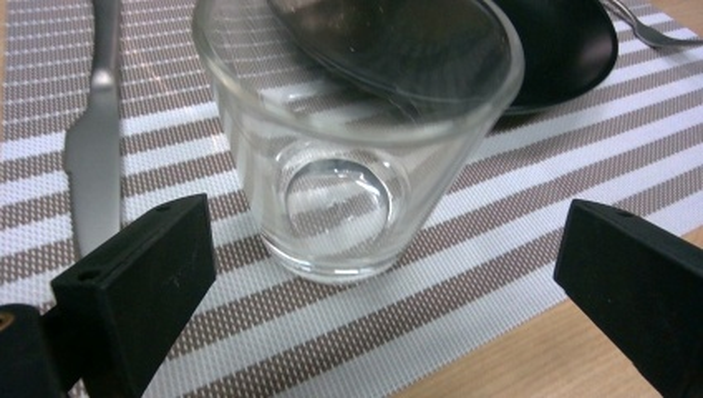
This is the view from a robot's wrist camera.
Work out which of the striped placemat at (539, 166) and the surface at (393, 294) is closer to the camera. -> surface at (393, 294)
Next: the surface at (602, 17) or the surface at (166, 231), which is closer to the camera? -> surface at (166, 231)
